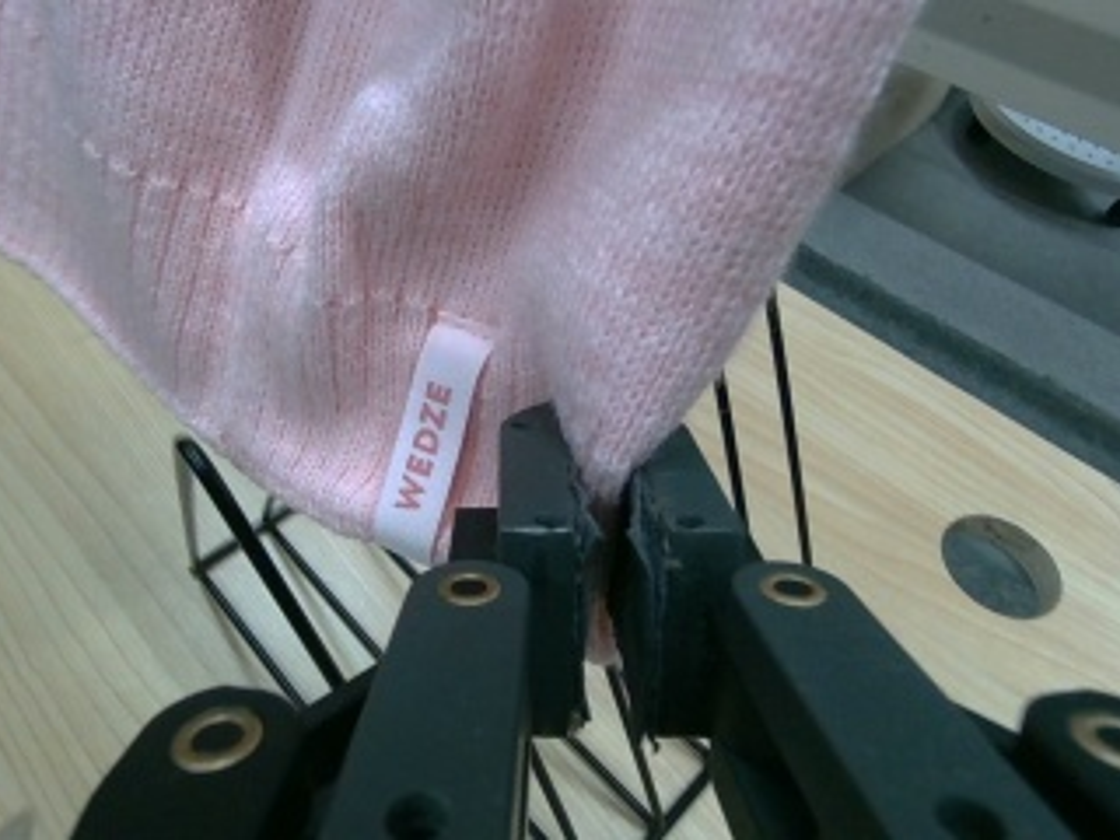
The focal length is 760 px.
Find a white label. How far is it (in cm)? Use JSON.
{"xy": [432, 449], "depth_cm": 13.3}
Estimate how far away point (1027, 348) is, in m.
1.256
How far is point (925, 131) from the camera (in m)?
1.665
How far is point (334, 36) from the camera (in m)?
0.114
